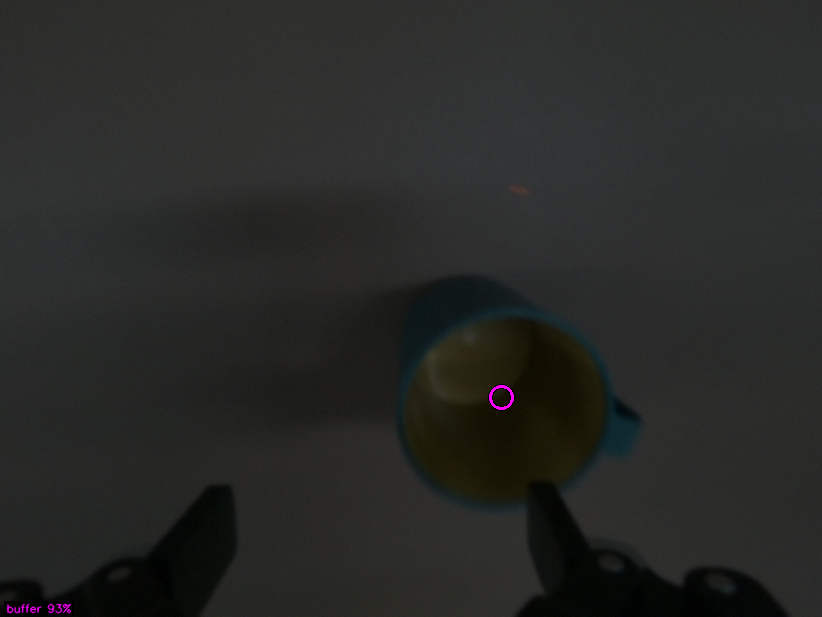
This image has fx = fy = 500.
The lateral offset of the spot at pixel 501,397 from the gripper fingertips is 0.06 m to the right.
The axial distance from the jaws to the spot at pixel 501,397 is 0.12 m.
